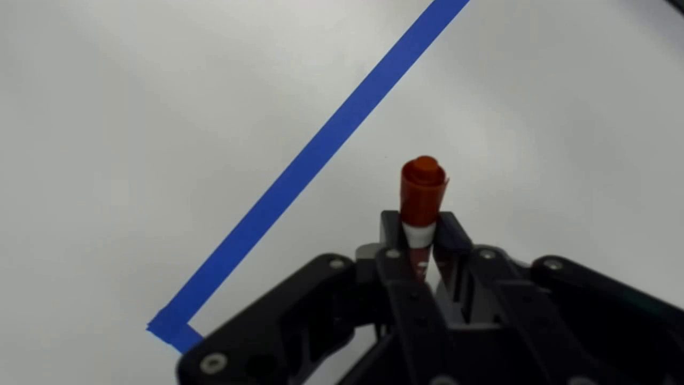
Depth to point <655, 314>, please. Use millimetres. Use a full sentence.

From where the picture was taken, point <655, 314> is about 98 millimetres away.

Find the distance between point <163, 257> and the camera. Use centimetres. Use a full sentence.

Point <163, 257> has a depth from the camera of 34.4 centimetres.

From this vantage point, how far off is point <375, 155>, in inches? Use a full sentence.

Point <375, 155> has a depth from the camera of 13.5 inches.

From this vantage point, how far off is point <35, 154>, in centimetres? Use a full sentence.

Relative to the camera, point <35, 154> sits at a depth of 34.5 centimetres.

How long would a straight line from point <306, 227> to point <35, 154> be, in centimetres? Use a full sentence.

The distance of point <306, 227> from point <35, 154> is about 24.7 centimetres.

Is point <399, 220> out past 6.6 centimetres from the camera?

yes

